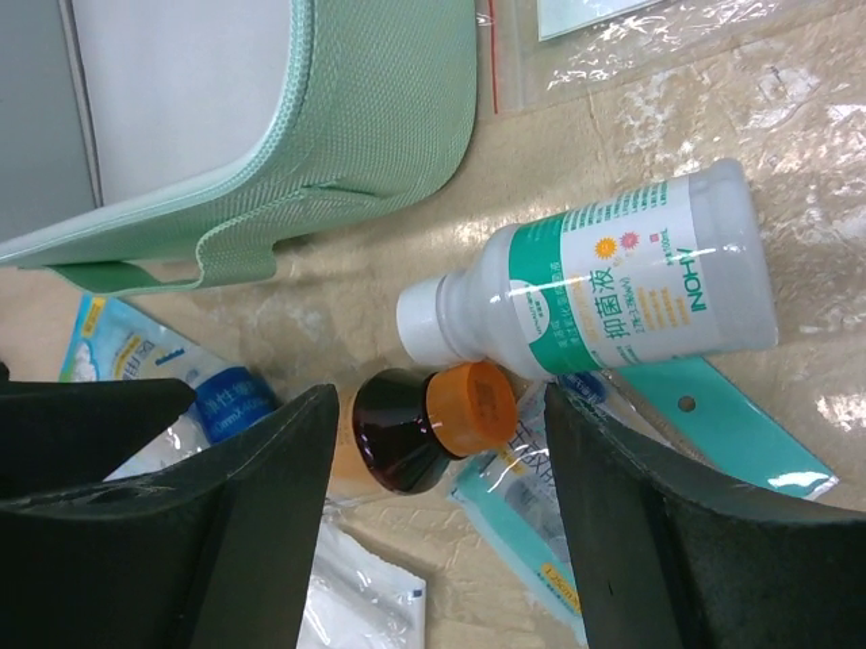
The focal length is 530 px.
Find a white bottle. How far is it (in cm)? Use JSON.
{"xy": [610, 290], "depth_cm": 12.1}
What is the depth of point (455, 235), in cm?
19.2
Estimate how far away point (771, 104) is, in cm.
13.6
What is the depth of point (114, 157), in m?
0.288
